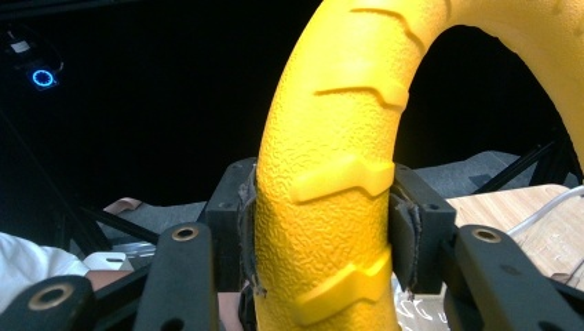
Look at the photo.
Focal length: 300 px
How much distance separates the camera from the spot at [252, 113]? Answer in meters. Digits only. 1.197
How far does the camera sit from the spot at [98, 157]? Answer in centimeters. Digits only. 132.7
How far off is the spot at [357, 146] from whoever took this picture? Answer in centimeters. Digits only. 7.5
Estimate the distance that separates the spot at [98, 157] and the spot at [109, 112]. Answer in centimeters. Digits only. 26.2
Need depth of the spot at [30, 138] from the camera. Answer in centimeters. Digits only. 109.6
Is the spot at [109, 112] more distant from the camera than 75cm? Yes.
